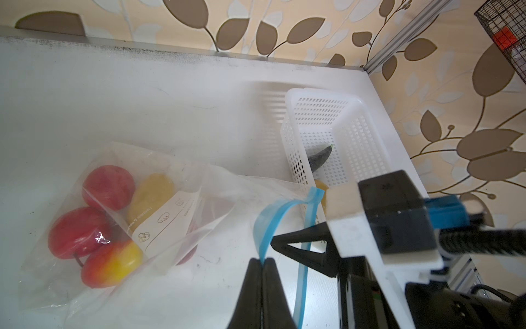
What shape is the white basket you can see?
The white basket is roughly rectangular with an open top.
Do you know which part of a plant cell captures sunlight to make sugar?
The chloroplast
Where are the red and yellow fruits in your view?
They are in a clear plastic bag on the white surface.
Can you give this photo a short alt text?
A robot gripper works over a white surface with a clear bag of colorful fruit and a white plastic basket.
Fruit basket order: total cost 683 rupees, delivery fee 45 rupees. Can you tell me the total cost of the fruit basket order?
The total cost of the order is 683 rupees.
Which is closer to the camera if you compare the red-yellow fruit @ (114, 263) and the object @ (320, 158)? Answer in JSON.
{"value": "red-yellow fruit"}
